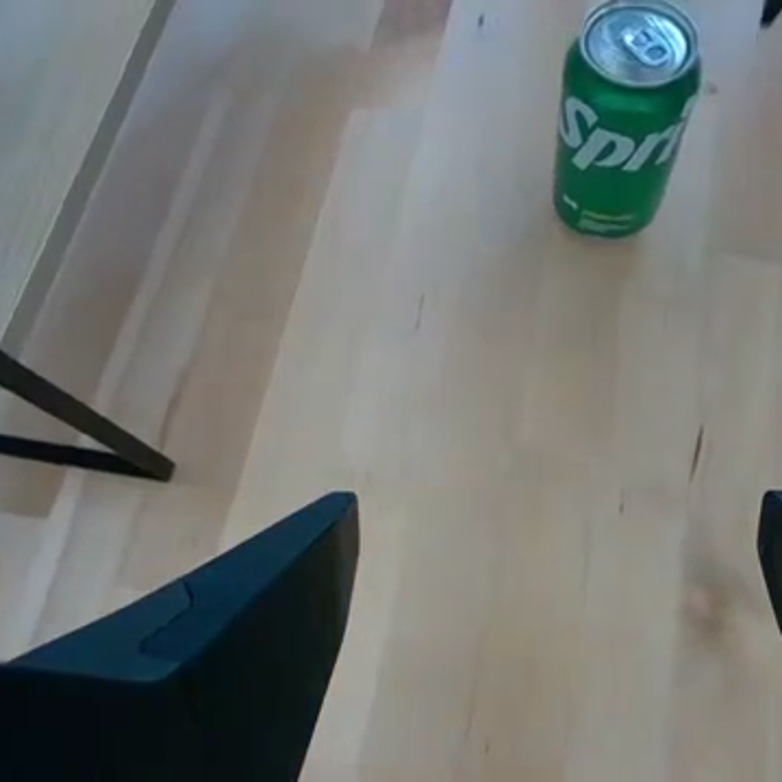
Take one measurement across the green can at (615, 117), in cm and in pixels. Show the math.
Physical span ≈ 6.0 cm
Endpoints: (561, 113), (684, 123)
Apparent span = sqrt((684 - 561)^2 + (123 - 113)^2) = 123 px
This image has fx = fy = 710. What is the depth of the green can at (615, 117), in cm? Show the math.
Distance = focal length * physical span / apparent span = 710 * 6.0 / 123 = 34.6 cm
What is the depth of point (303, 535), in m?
0.087
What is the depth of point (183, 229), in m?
0.428
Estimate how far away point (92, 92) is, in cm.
27.9
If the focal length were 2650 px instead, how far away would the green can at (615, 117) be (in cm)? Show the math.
Distance = focal length * physical span / apparent span = 2650 * 6.0 / 123 = 129.3 cm
